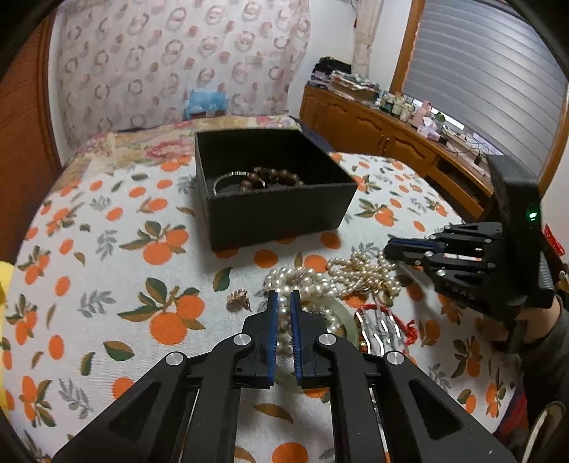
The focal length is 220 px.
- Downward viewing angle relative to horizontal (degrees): 45°
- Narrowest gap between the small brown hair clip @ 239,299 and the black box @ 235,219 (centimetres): 4.0 centimeters
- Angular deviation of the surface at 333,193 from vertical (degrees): 1°
